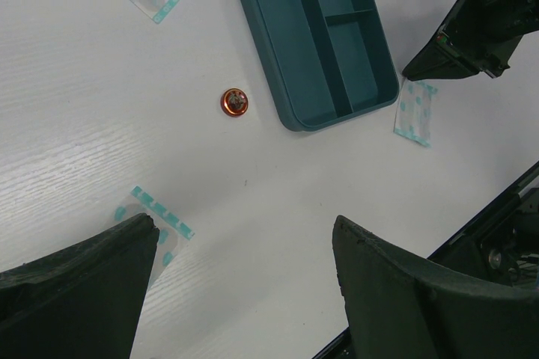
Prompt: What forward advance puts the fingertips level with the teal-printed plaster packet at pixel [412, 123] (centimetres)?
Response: Roughly 24.5 centimetres.

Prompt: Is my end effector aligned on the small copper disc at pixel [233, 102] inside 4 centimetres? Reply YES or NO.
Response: NO

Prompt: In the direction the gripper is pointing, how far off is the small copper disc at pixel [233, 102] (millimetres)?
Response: 167 millimetres or so.

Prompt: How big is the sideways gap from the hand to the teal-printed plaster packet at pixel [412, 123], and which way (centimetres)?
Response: Best guess: 20.9 centimetres to the right.

